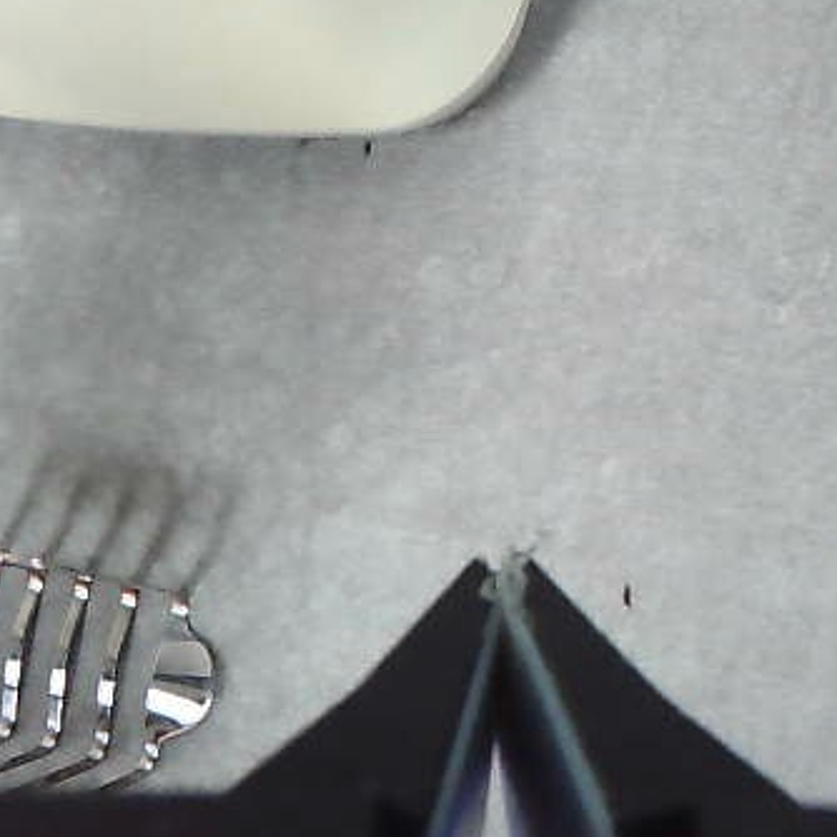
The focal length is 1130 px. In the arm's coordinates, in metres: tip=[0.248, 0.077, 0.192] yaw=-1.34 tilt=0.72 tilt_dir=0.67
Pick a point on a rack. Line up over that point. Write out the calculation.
Rack: at (78, 657)
Where the gripper would land: (752, 634)
Offset right in the picture ≈ -0.213 m
Offset up in the picture ≈ -0.007 m
Picture right, in the arm's axes = (cos(yaw), sin(yaw)) = (cos(-1.34), sin(-1.34)) = (0.229, -0.973)
Picture up, in the arm's axes = (-sin(yaw), cos(yaw)) = (0.973, 0.229)
Move = offset right * picture right + offset up * picture up = -0.213 * (0.229, -0.973) + (-0.007) * (0.973, 0.229) = (-0.056, 0.206) m
Goal = tip + move = (0.248, 0.077) + (-0.056, 0.206) = (0.192, 0.283) m
Distance to move = sqrt((-0.056)^2 + 0.206^2) = 0.213 m
Lined up before the move (within 0.02 m)? 0.213 >= 0.02, so no
